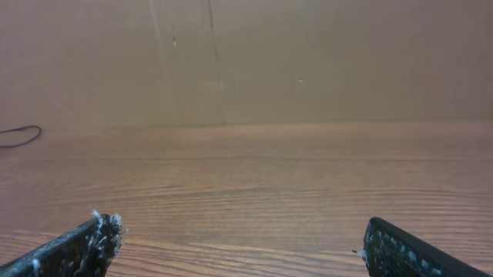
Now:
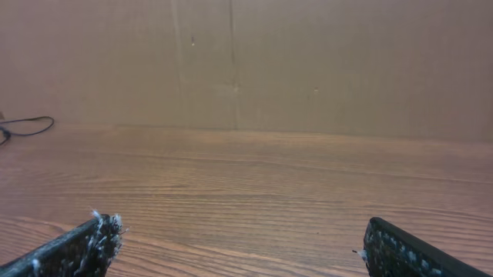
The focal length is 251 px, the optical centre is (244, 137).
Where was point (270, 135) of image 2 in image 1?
[259, 128]
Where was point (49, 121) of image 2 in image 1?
[36, 130]
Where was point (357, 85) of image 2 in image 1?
[340, 73]
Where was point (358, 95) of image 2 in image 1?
[341, 83]
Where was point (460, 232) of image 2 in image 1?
[439, 209]
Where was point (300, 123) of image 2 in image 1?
[288, 114]
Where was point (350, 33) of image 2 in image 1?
[330, 22]
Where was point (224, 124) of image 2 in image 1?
[213, 120]
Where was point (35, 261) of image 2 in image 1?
on the gripper
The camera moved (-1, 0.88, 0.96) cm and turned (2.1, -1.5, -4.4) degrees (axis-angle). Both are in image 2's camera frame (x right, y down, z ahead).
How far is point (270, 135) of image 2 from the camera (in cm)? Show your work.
Same point in image 1: (259, 128)
Lens distortion: small
Without the rotation = (259, 128) rotated by (-2.1, 1.5, 4.4) degrees = (266, 139)
Parallax in x = 266 − 270 = -4 px, too small to triangulate
Depth ≈ 62.3 cm
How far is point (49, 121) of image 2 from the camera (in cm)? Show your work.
Same point in image 1: (36, 130)
Lens distortion: small
Without the rotation = (36, 130) rotated by (-2.1, 1.5, 4.4) degrees = (48, 124)
Parallax in y = 124 − 121 = 3 px, too small to triangulate
Depth ≈ 79.5 cm
